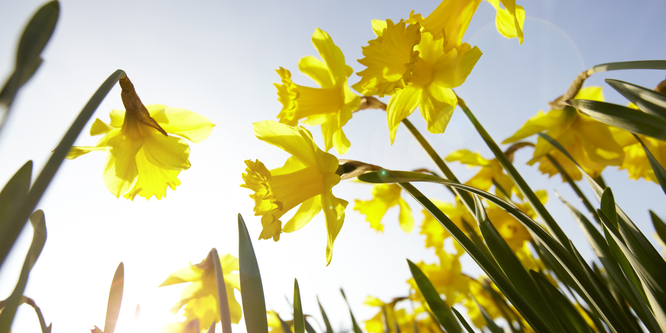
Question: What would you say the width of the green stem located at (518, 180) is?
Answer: I'd estimate 6mm.

